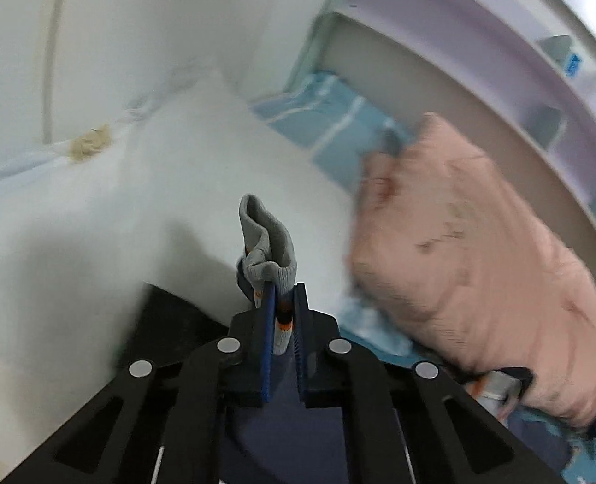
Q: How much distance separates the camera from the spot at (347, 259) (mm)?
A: It's 341 mm away.
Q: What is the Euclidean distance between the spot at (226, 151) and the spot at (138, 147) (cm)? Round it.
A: 10 cm
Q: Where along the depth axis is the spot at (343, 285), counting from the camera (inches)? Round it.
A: Its depth is about 13 in.
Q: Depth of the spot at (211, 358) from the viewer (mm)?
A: It's about 70 mm away.
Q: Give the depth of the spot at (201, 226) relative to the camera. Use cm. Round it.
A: It's roughly 26 cm from the lens.
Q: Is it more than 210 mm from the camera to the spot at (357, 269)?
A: yes
